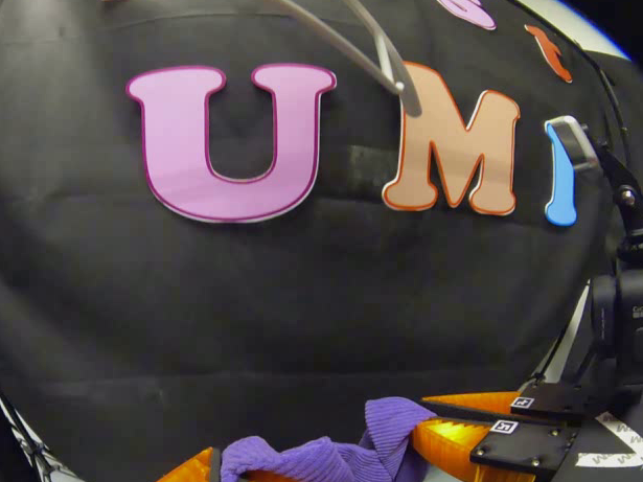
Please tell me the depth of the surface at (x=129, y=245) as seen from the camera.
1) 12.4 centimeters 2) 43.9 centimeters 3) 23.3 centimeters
2
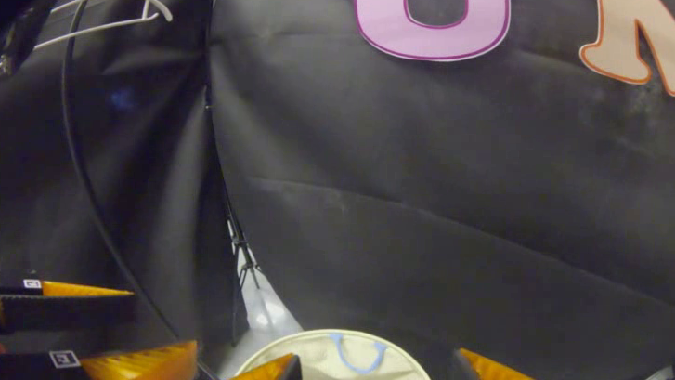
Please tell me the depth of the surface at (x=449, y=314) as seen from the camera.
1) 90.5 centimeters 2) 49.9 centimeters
2
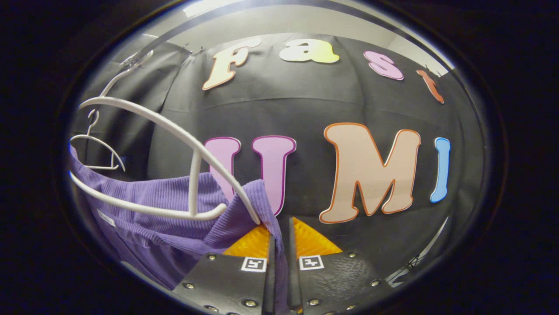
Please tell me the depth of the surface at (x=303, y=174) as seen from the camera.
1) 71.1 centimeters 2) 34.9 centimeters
2
